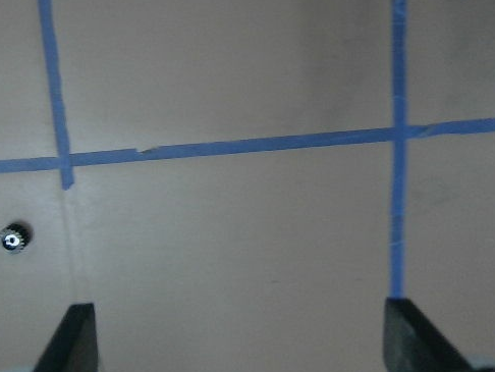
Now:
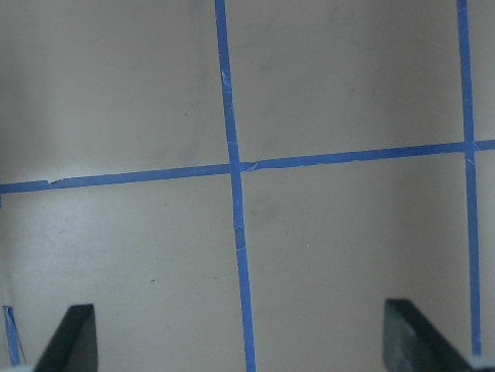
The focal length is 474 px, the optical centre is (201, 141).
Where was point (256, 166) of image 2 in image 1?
[430, 131]
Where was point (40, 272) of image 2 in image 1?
[127, 269]
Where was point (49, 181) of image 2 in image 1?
[139, 150]
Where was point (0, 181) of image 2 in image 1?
[72, 150]
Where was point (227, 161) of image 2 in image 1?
[390, 124]
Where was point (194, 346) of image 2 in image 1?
[326, 362]
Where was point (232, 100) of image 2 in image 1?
[404, 36]
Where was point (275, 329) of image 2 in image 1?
hidden
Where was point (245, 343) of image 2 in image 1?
hidden
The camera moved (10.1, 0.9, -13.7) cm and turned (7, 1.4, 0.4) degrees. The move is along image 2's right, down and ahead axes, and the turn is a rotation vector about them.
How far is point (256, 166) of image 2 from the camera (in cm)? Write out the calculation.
Match in image 1: (430, 131)
Lens distortion: small
Without the rotation = (430, 131) rotated by (-7, -1.4, -0.4) degrees = (417, 187)
Parallax in x = 417 - 256 = 161 px
Pixels from centre = 417 - 201 = 216 px
Depth = (focal length * move right - pixels from centre * move ahead) / parallax = (474 * 10.1 - 216 * (-13.7)) / 161 = (4787.4 - (-2959.2)) / 161 = 7746.6 / 161 = 48.1 cm
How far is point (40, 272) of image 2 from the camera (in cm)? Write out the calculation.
Match in image 1: (127, 269)
Lens distortion: small
Without the rotation = (127, 269) rotated by (-7, -1.4, -0.4) degrees = (113, 335)
Parallax in x = 113 - 40 = 73 px
Pixels from centre = 113 - 201 = -88 px
Depth = (focal length * move right - pixels from centre * move ahead) / parallax = (474 * 10.1 - (-88) * (-13.7)) / 73 = (4787.4 - 1205.6) / 73 = 3581.8 / 73 = 49.1 cm
